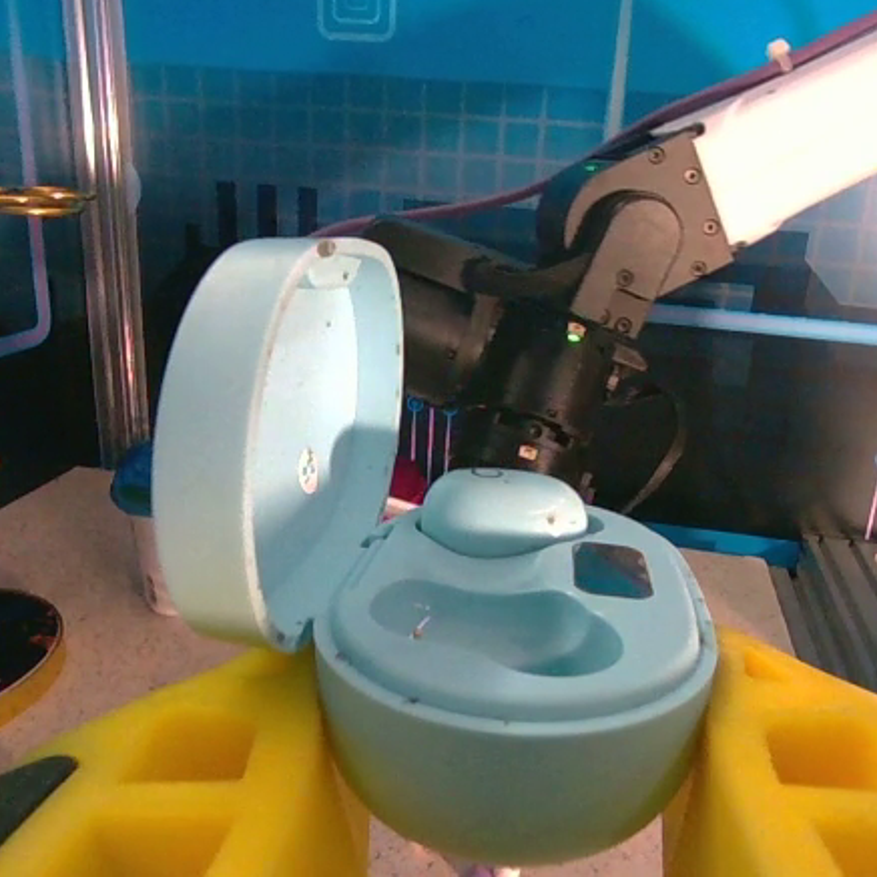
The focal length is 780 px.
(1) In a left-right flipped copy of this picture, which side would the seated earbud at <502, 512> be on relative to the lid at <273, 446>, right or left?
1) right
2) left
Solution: 2) left
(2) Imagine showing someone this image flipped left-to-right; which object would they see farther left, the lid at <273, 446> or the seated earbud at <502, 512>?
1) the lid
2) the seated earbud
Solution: 2) the seated earbud
